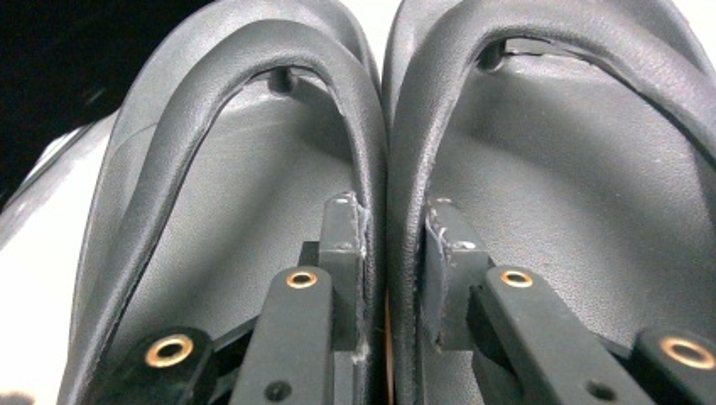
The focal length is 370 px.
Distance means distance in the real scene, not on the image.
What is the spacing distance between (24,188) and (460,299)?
1.702ft

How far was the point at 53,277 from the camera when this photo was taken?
36.3 centimetres

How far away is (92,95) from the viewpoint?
42.33 inches

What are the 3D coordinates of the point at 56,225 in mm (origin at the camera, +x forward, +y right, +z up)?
(386, -318, -23)

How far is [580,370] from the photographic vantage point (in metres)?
0.051

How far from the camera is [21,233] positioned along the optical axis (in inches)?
15.29

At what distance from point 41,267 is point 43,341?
0.249 feet

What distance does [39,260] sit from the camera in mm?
373

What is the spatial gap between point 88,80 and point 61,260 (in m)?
0.910

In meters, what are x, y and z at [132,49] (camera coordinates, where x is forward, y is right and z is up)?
(1.061, -0.653, 0.449)

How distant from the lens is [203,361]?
5.7cm

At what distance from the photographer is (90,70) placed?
1.019m

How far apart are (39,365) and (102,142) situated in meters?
0.235

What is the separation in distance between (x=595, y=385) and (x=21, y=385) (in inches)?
17.91

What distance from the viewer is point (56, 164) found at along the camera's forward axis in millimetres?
419

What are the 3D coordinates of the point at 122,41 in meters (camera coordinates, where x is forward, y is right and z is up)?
(1.018, -0.655, 0.455)

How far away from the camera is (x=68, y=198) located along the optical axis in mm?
398
